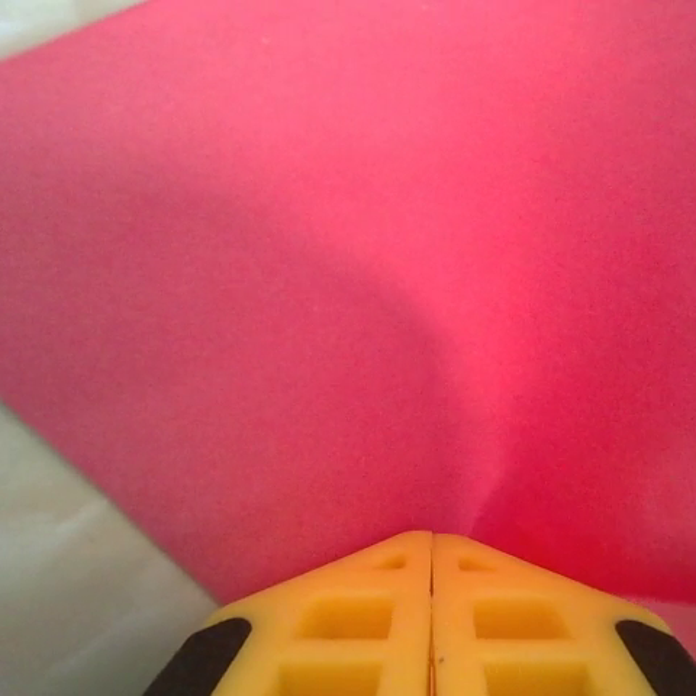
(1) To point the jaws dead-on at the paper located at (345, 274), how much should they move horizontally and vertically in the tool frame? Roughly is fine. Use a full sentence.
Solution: In the tool frame, pointing the fingers straight at the paper located at (345, 274) calls for a shift of 0.01 meters left and 0.05 meters up.
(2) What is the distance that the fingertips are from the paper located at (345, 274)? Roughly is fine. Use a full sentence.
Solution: From the fingertips, the distance to the paper located at (345, 274) comes to 0.05 meters.
